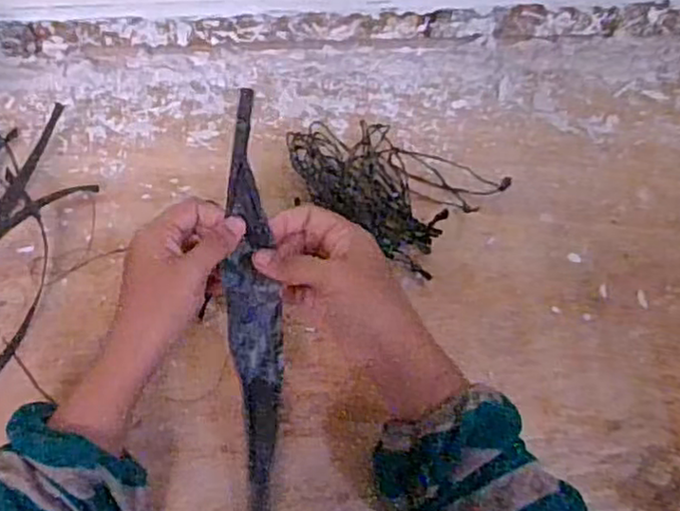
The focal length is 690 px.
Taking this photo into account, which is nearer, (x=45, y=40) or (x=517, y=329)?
(x=517, y=329)

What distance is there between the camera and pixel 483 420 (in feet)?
1.359

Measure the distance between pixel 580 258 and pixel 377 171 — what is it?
0.176m

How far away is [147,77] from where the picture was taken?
64.4 cm

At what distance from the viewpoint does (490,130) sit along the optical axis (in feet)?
2.157

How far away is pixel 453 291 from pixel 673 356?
0.551 ft

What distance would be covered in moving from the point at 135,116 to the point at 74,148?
0.065 meters

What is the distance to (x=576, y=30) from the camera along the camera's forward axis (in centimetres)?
73.0

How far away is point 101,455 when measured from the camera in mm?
382

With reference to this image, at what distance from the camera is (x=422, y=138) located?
2.108 ft

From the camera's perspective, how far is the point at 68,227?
0.543 meters

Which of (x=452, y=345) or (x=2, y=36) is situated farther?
(x=2, y=36)

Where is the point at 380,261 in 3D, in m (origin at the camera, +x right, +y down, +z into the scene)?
(0.024, 0.004, 0.448)

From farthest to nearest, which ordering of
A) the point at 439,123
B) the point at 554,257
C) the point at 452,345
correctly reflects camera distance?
the point at 439,123 > the point at 554,257 > the point at 452,345

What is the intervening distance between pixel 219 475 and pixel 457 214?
0.955 feet

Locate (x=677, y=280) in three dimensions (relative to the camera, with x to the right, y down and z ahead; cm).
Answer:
(25.9, 2.1, 58.8)

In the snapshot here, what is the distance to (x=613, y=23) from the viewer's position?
73.3cm

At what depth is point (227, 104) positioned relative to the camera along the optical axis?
2.086 feet

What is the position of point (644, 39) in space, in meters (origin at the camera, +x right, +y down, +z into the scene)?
(0.290, -0.209, 0.738)

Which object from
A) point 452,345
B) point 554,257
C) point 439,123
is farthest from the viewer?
point 439,123

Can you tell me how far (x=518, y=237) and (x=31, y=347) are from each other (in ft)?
1.302

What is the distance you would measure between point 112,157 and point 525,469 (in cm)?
40.9
